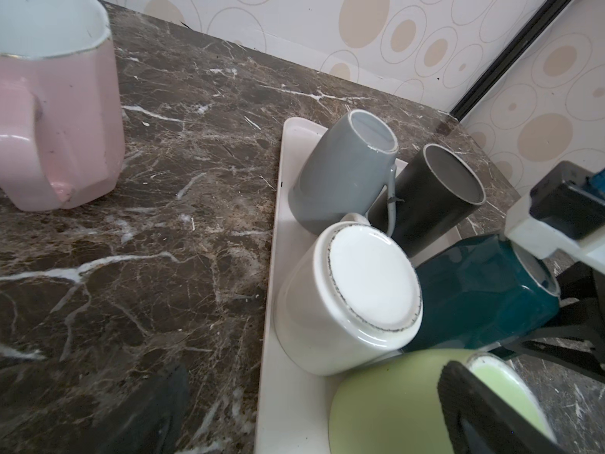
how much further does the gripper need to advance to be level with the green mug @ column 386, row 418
around 2.1 cm

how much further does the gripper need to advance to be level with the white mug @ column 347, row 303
around 4.8 cm

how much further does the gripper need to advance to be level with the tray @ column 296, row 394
around 5.4 cm

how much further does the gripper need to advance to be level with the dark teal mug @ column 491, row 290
around 8.2 cm

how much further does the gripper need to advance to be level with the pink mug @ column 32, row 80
around 6.8 cm

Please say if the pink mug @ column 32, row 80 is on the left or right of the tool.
left

